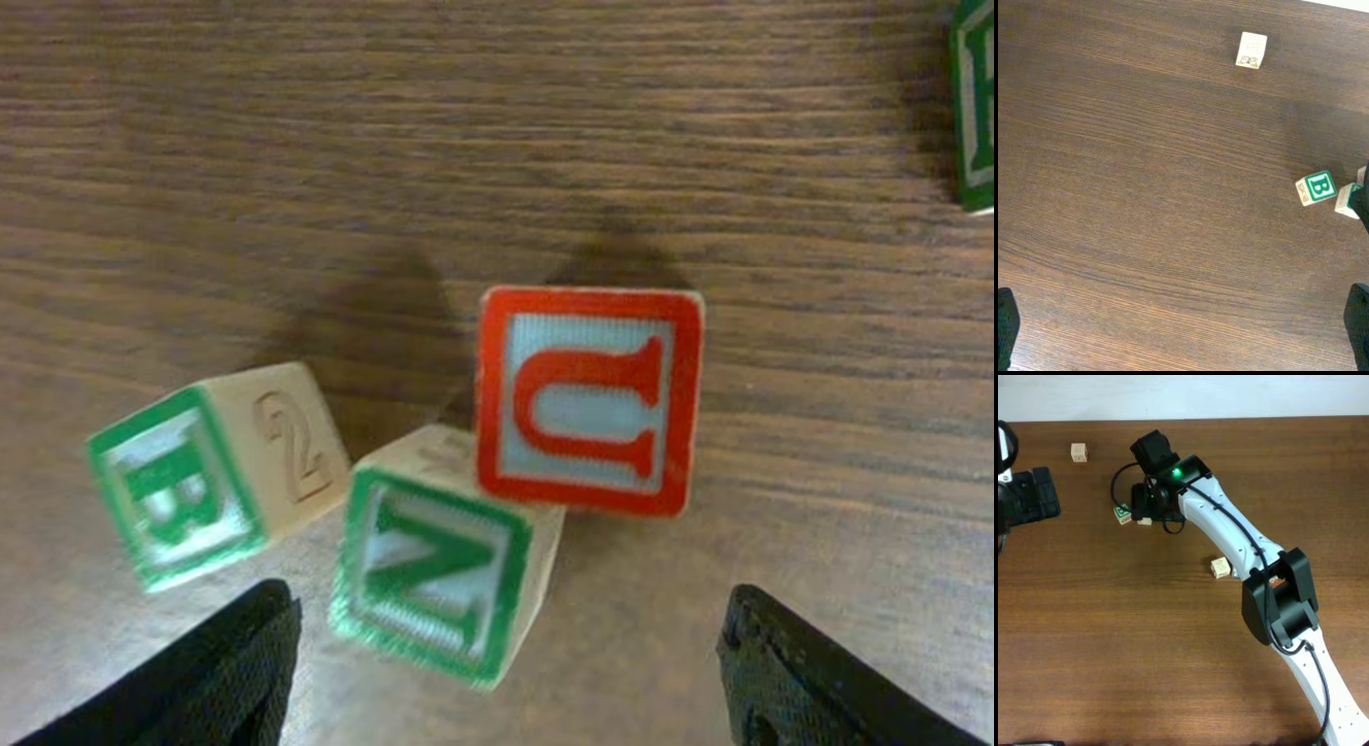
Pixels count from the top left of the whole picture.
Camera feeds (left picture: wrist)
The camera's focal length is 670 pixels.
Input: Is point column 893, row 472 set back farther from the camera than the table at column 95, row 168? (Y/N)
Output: N.
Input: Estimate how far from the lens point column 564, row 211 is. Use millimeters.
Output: Somewhere near 119 millimeters.
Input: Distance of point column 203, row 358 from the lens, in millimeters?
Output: Around 145 millimeters.
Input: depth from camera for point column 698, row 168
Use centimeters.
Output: About 11.2 centimeters.
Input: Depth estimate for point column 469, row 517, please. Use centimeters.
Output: It's 9.7 centimeters away.
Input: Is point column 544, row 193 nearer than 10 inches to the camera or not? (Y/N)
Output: Y.
